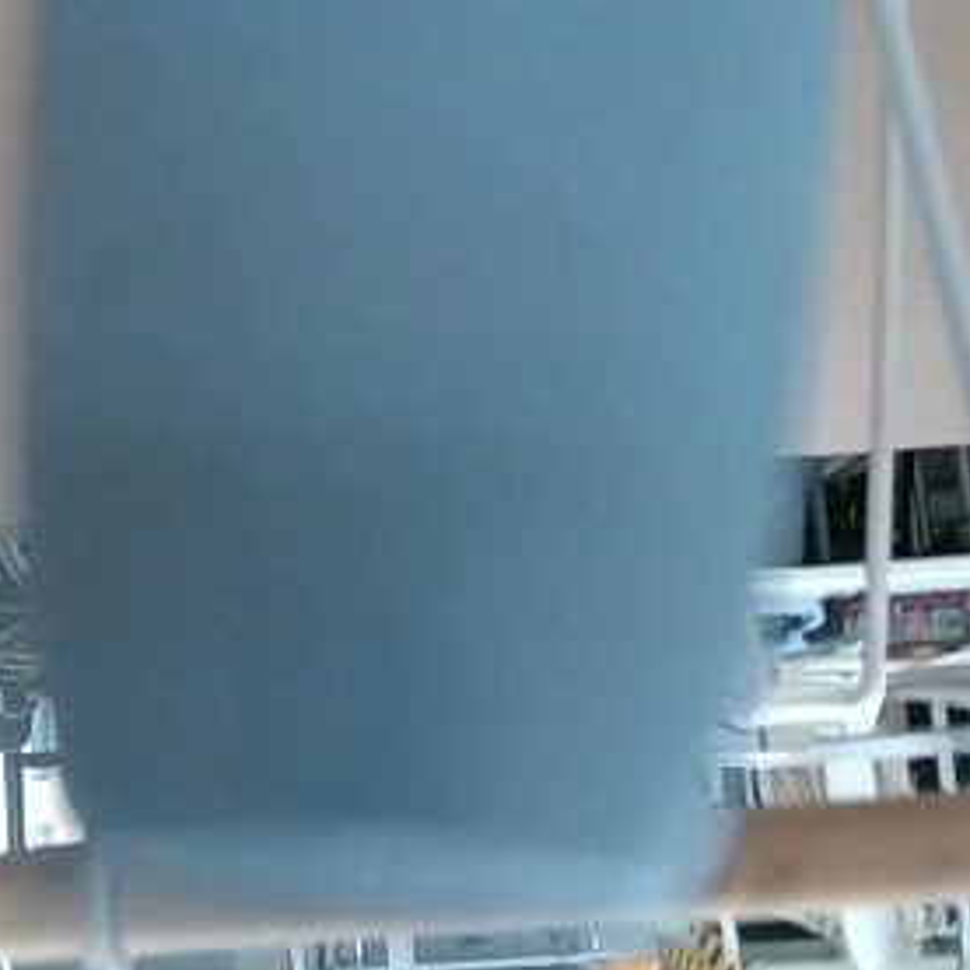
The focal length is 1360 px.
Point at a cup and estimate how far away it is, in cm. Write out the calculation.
Location: (425, 281)
Edges: (26, 311), (807, 311)
Apparent size = 807 − 26 = 781 px
Physical size ≈ 7.4 cm
Depth = focal length × physical size / apparent size = 1360 × 7.4 / 781 = 12.9 cm
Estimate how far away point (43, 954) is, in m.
0.164
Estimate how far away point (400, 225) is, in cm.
12.7
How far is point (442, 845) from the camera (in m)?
0.131
